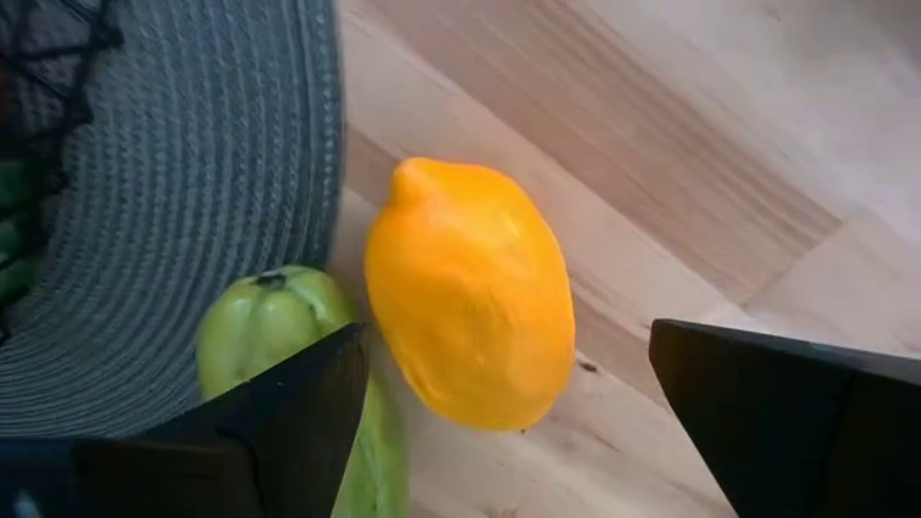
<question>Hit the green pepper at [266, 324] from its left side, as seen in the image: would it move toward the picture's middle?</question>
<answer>Yes.</answer>
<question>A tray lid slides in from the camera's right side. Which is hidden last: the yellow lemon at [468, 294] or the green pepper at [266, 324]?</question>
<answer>The green pepper.</answer>
